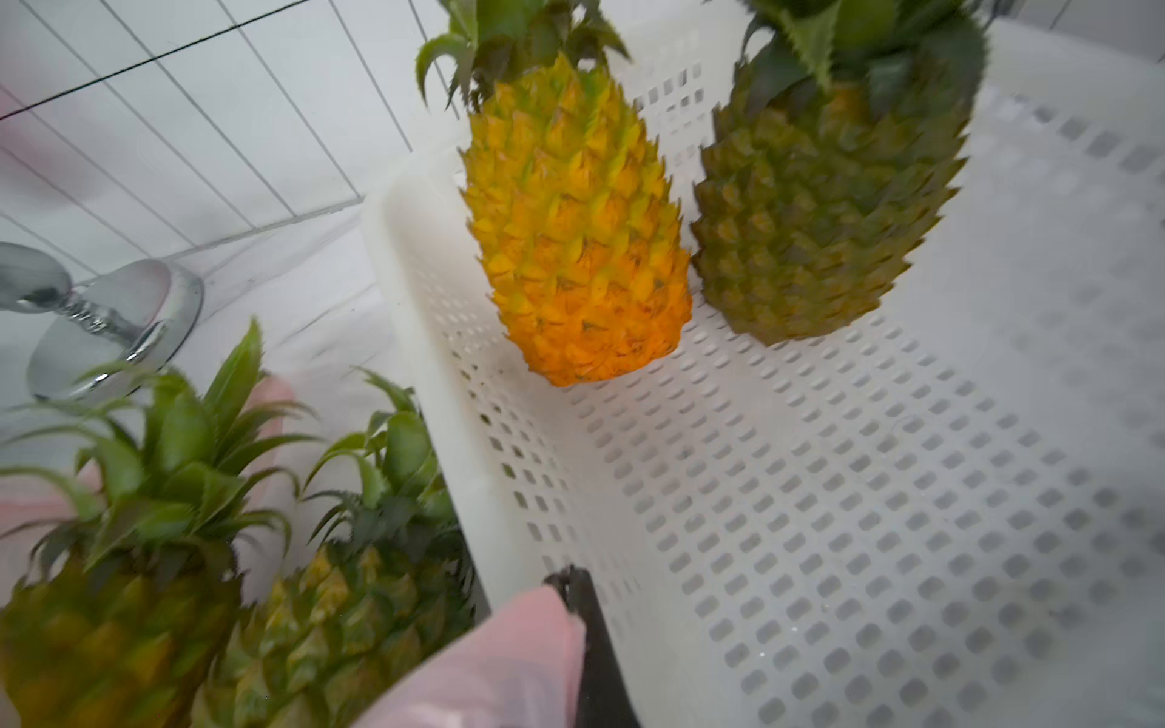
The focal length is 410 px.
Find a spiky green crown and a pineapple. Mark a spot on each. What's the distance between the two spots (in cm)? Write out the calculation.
Spiky green crown: at (507, 36), depth ~ 16.1 cm
Pineapple: at (568, 185), depth ~ 15.7 cm
Offset across the image ~ 6.2 cm
Depth offset = 16.1 - 15.7 = 0.4 cm
Straight-line distance = sqrt(offset across the image**2 + depth offset**2) = sqrt(6.2**2 + 0.4**2) = 6.2 cm
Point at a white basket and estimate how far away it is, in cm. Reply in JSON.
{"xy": [859, 519], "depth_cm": 18.2}
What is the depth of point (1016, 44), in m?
0.16
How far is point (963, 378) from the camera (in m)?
0.20
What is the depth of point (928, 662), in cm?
15.4
